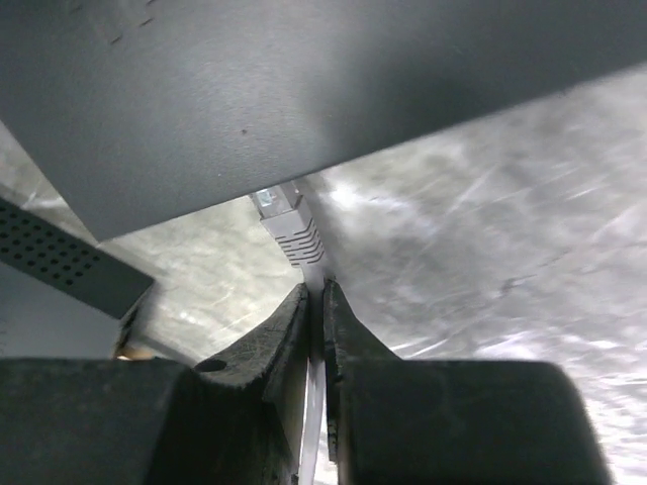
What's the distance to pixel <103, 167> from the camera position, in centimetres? 10.9 centimetres
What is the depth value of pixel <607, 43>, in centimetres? 7.3 centimetres
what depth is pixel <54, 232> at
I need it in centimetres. 15.7 centimetres
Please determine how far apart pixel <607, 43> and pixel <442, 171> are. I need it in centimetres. 5.0 centimetres
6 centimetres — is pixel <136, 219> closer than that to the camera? No
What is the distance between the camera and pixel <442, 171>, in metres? 0.117 metres
